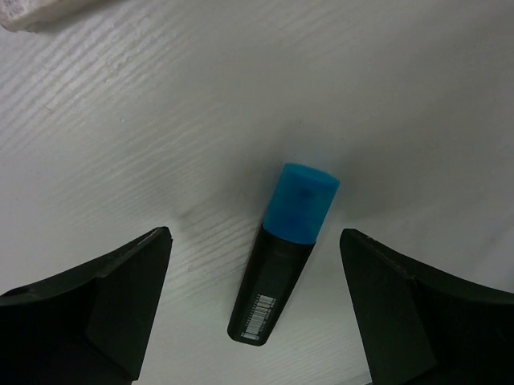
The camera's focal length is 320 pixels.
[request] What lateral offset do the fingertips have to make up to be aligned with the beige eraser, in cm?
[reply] Left 8.5 centimetres.
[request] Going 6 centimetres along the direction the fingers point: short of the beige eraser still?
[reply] No.
